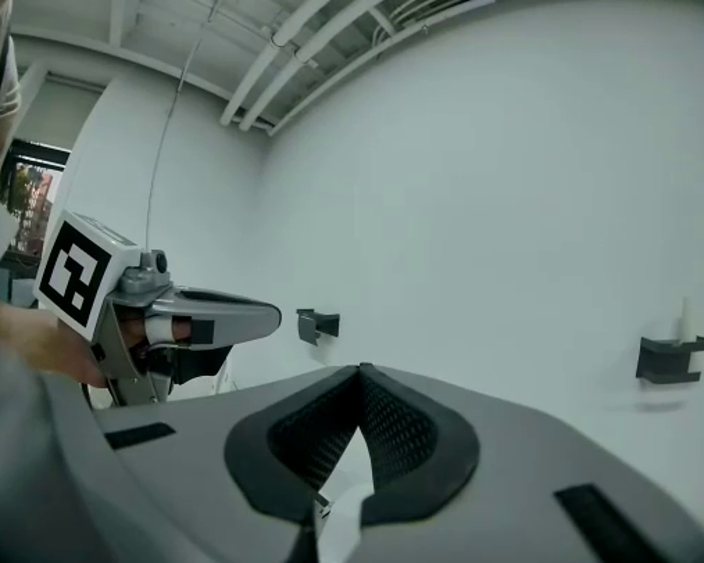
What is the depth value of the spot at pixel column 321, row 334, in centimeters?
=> 93.8
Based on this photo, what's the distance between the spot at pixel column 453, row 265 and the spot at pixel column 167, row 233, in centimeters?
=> 176.2
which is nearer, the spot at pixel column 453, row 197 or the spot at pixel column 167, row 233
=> spot at pixel column 453, row 197
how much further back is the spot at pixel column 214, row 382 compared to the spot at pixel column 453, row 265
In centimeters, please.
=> 49.1
